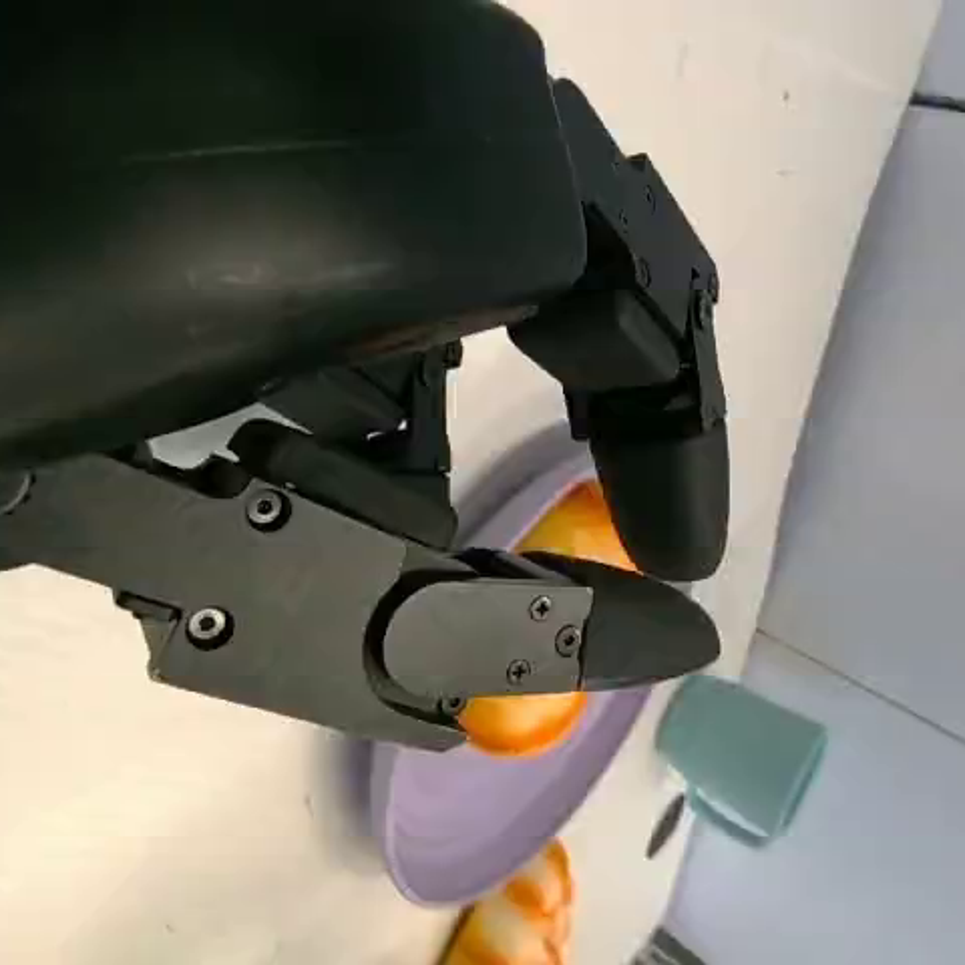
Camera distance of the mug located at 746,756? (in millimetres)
497 mm.
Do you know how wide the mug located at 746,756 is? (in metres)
0.100 m.
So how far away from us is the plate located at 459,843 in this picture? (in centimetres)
33.1 cm.
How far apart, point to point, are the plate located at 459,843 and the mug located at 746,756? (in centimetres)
22.6 cm.
